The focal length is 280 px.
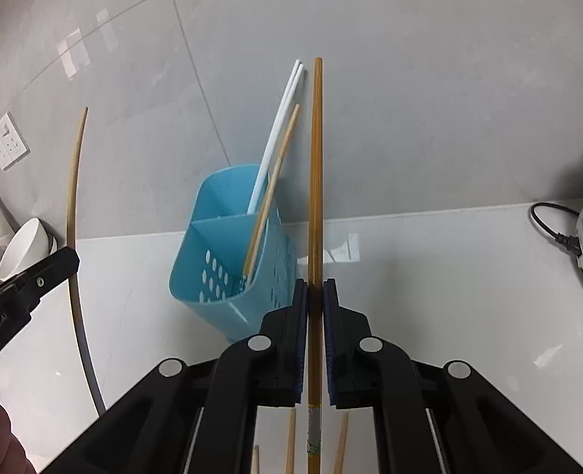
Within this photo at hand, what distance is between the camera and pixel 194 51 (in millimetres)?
225

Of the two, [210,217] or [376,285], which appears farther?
[376,285]

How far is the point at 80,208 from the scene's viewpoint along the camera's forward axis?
16.80 inches

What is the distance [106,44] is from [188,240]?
0.242 m

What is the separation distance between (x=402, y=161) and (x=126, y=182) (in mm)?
386

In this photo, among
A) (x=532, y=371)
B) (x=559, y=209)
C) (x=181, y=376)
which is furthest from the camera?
(x=559, y=209)

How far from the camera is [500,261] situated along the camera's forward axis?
11.54 inches

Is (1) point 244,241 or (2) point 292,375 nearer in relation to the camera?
(2) point 292,375

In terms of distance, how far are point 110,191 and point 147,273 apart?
0.144m

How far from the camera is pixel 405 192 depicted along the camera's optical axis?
34.3 cm

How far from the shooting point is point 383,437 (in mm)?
49

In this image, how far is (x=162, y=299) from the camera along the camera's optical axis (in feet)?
1.218

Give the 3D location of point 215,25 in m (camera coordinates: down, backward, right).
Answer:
(-0.193, -0.204, -0.077)

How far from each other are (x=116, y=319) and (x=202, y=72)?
36.0 centimetres

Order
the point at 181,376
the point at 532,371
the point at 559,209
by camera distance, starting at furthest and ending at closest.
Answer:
1. the point at 559,209
2. the point at 532,371
3. the point at 181,376

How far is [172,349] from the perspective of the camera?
318 millimetres

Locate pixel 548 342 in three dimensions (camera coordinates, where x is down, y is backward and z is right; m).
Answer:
(0.130, -0.209, 0.290)

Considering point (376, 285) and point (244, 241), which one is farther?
point (376, 285)

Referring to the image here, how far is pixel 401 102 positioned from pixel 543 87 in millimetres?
184

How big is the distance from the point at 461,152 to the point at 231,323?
310mm

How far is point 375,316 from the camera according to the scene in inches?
11.71

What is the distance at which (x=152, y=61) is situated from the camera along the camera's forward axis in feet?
0.759

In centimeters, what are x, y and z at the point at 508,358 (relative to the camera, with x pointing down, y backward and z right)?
(13.7, -21.9, 22.9)
